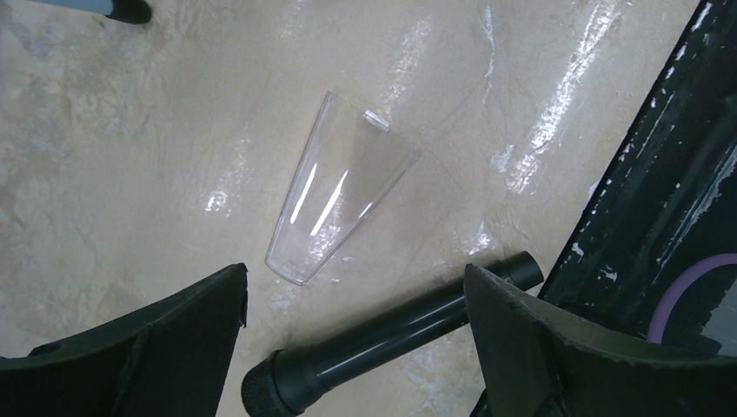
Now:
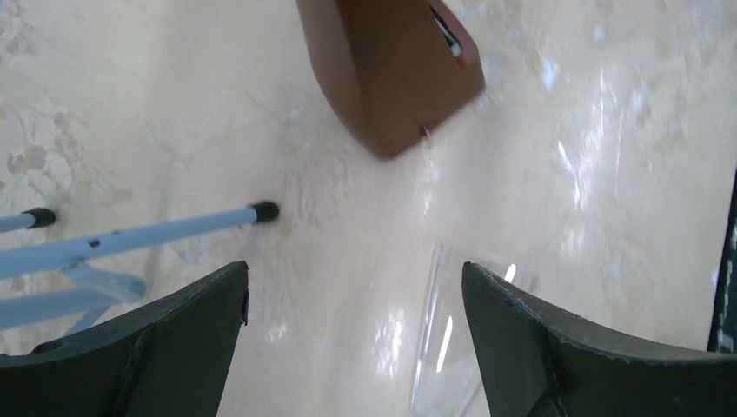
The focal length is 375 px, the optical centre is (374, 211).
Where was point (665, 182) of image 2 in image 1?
[582, 80]
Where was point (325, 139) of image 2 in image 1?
out of view
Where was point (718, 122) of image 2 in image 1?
[659, 23]
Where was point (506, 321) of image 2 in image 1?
on the gripper
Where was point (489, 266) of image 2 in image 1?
[377, 131]
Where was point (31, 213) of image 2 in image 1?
out of view
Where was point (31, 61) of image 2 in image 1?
out of view
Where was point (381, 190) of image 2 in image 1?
[275, 16]
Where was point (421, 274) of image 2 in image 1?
[303, 125]
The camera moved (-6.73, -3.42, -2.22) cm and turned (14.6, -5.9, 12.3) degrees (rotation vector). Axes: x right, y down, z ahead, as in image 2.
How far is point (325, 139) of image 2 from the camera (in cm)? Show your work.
In image 1: out of view, so can't triangulate
Depth by eye ~ 32.7 cm
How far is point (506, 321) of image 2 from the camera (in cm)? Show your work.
In image 1: it moves with the camera, so can't triangulate
Depth by eye ~ 10.2 cm
